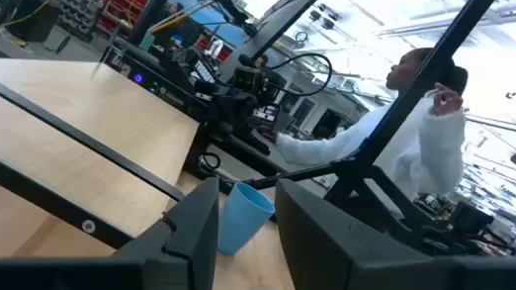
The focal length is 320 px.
gap fingertips the blue cup near column 248, row 210 ... 13.3 in
